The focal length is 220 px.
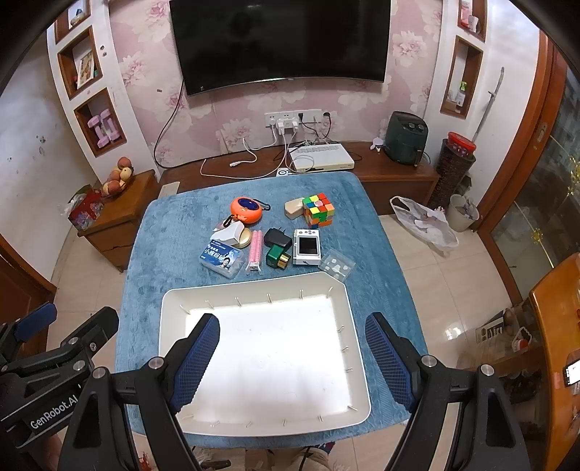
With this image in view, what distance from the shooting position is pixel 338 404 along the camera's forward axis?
311 millimetres

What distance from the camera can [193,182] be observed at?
1114 mm

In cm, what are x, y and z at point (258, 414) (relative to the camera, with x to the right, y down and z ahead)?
(-5.9, 26.7, 30.4)

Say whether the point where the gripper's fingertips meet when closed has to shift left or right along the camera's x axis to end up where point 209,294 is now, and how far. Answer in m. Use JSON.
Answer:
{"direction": "left", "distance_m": 0.147}

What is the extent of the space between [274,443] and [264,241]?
403mm

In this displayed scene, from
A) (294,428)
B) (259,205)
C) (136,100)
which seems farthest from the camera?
(136,100)

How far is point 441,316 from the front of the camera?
1.029m

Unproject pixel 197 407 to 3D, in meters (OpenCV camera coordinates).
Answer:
(-0.172, 0.271, 0.306)

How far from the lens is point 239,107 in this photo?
101.2 cm

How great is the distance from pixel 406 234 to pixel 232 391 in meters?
1.370

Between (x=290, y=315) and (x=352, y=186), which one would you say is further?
(x=352, y=186)

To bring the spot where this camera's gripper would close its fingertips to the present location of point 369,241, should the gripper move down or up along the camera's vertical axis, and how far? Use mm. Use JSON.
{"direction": "up", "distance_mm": 69}

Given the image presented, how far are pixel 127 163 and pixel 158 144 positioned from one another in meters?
0.231

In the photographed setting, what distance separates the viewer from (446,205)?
132.1cm

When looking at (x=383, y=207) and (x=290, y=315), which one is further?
(x=383, y=207)

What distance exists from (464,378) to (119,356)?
1.845ft

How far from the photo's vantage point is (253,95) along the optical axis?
96.8 cm

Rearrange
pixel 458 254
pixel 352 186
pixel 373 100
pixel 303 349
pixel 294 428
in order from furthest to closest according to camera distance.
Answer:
pixel 458 254, pixel 373 100, pixel 352 186, pixel 303 349, pixel 294 428

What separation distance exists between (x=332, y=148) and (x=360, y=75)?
1.588 ft

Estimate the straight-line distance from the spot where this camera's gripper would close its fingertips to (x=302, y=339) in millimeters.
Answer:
273

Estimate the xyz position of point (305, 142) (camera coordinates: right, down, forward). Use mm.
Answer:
(71, -699, 1248)

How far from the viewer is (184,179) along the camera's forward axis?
113.9 centimetres

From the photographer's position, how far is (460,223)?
1256mm

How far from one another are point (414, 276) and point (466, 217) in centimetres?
62.9

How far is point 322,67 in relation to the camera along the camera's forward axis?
2.723 ft

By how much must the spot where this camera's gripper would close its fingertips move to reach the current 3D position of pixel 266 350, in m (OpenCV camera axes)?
(-0.049, 0.130, 0.239)
